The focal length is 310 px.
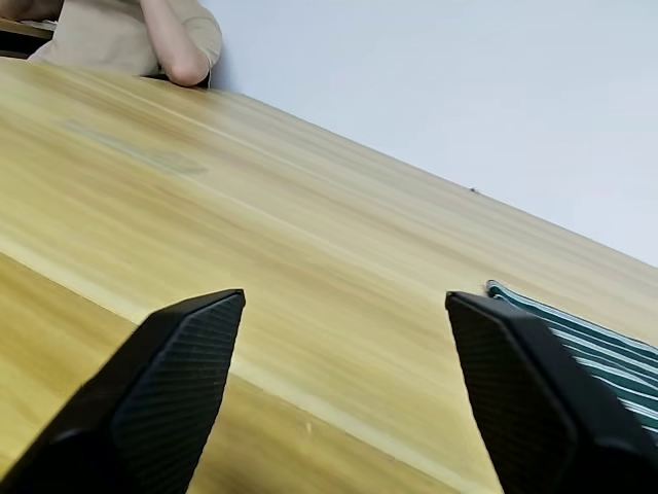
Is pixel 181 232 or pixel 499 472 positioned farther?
pixel 181 232

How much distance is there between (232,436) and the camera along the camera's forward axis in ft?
0.399

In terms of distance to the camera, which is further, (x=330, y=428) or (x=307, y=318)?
(x=307, y=318)

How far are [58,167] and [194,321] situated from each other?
0.900 feet

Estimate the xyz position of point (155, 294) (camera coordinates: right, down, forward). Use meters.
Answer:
(-0.098, 0.015, 0.171)

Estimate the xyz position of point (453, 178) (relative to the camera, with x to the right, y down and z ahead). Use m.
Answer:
(0.267, -0.198, 0.692)

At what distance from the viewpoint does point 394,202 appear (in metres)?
0.450

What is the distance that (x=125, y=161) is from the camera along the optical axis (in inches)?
11.62

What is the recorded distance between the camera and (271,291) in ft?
0.673

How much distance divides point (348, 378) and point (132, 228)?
17.5 centimetres

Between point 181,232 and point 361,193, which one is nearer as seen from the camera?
point 181,232

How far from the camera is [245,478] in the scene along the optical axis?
0.365 feet

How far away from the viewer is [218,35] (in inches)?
27.87

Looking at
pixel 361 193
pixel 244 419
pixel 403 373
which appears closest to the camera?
pixel 244 419

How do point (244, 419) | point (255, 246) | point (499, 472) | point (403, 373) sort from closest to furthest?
point (499, 472), point (244, 419), point (403, 373), point (255, 246)

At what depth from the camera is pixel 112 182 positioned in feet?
0.838

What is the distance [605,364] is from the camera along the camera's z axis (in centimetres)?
24.8

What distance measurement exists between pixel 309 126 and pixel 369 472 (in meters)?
0.734

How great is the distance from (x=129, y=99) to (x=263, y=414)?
524 millimetres

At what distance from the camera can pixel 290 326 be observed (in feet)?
0.601

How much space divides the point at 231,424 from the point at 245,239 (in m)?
0.152

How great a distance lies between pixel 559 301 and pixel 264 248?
1.032 feet

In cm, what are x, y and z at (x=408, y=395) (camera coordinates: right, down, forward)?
(4.0, 6.9, 16.8)
